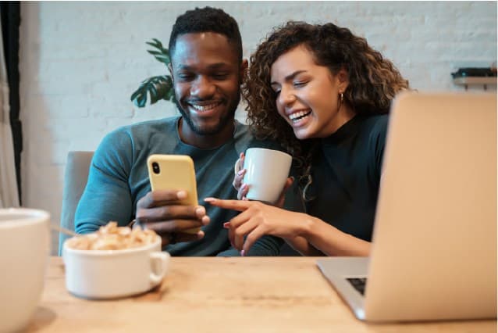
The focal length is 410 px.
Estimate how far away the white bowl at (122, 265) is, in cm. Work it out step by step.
Endpoints: (65, 272), (168, 267)
Actual size ≈ 11.7 cm
Size in pixels = √((168 − 65)² + (272 − 267)²) = 103 px
Depth = focal length × actual size ÷ size in pixels = 410 × 11.7 ÷ 103 = 46.6 cm
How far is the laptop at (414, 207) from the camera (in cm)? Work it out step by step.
Endpoints: (406, 91), (406, 321)
Actual size ≈ 19.7 cm
Size in pixels = 321 − 91 = 230 px
Depth = focal length × actual size ÷ size in pixels = 410 × 19.7 ÷ 230 = 35.1 cm
